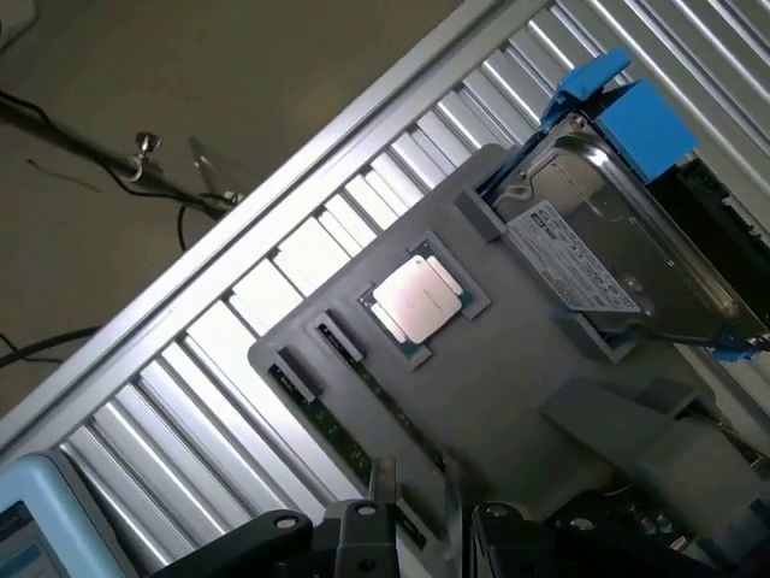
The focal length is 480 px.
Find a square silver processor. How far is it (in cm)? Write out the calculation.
Pixel: (418, 298)
Endpoints: (385, 328), (448, 272)
Size in the image = sqrt((448 - 385)^2 + (328 - 272)^2) = 84 px
Physical size ≈ 5.0 cm
Depth = focal length * physical size / size in the image = 480 * 5.0 / 84 = 28.6 cm
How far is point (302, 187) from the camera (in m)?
0.305
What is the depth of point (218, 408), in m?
0.298
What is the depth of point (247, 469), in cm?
29.7
